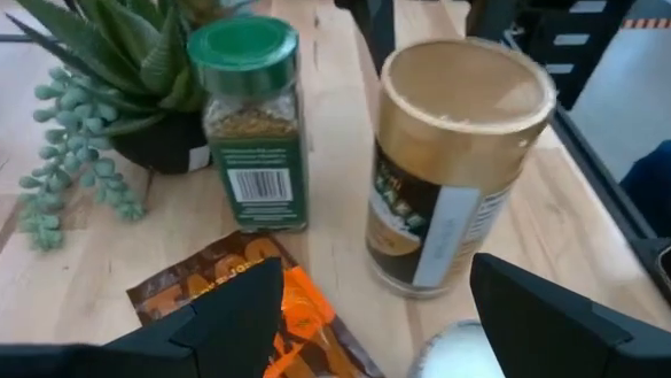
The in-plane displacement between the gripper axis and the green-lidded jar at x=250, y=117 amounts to 5.0 cm to the left and 3.8 cm up.
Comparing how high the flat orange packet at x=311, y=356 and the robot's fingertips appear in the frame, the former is lower.
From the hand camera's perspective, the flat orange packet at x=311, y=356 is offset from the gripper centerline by 5.3 cm down.
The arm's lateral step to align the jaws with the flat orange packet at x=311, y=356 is 2.5 cm to the left.
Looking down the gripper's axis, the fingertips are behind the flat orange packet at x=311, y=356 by 2.5 cm.
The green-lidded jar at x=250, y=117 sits 15.1 cm from the camera.
